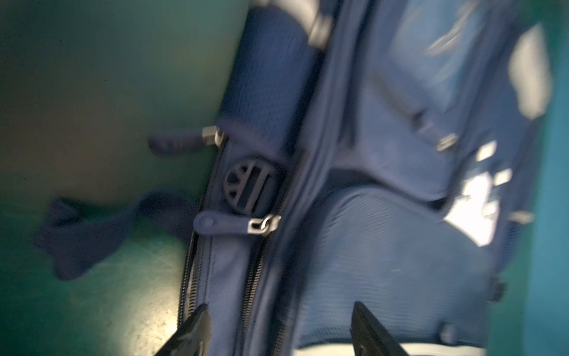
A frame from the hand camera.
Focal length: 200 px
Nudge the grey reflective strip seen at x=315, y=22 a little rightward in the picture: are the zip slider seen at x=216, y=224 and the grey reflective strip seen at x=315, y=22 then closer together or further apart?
further apart
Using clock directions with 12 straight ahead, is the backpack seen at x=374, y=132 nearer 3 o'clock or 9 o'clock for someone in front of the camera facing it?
9 o'clock
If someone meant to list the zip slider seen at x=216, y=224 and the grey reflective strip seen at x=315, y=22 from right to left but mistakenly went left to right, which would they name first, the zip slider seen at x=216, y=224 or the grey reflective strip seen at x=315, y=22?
the zip slider
